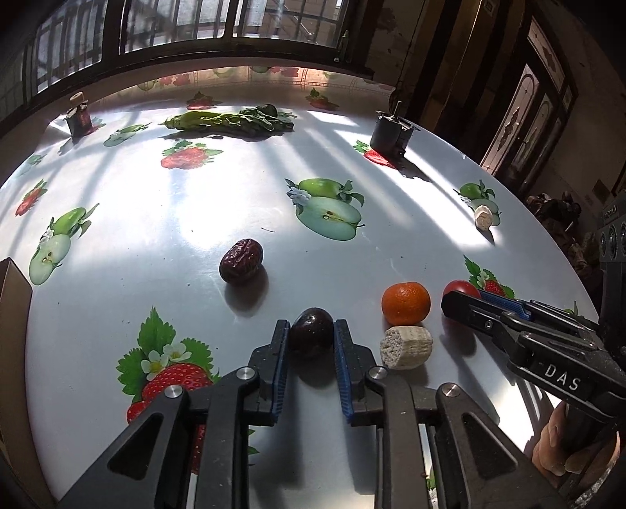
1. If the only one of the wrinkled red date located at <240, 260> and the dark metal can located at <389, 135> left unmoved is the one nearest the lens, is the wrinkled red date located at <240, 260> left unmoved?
yes
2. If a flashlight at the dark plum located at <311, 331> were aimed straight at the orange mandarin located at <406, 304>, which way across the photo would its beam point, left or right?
right
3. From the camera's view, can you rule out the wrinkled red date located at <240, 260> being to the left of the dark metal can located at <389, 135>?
no
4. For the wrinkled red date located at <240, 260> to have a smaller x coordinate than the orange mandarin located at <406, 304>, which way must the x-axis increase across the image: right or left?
right
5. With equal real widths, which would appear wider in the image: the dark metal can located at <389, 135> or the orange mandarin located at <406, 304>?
the orange mandarin
